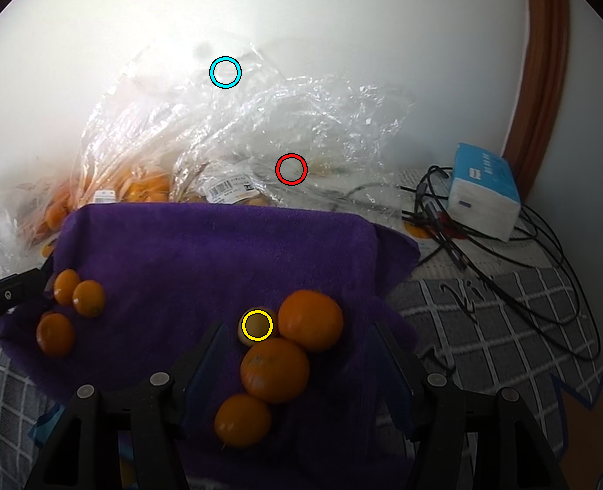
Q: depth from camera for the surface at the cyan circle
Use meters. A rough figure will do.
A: 0.27 m
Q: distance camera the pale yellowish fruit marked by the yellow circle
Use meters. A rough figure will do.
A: 0.17 m
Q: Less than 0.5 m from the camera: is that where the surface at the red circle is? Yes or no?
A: Yes
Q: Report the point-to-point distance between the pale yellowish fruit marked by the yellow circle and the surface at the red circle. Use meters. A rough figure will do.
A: 0.18 m
